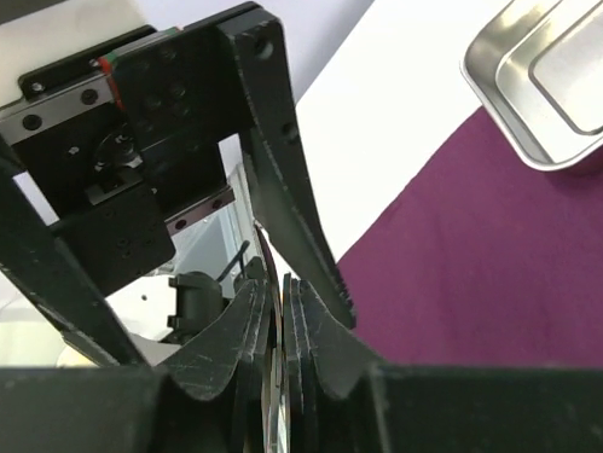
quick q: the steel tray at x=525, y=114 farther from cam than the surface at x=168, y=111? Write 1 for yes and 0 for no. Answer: 1
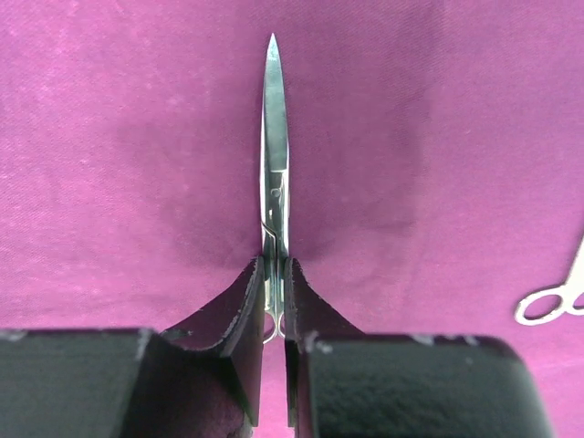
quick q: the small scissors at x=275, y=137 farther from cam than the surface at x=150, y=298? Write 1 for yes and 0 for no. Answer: 0
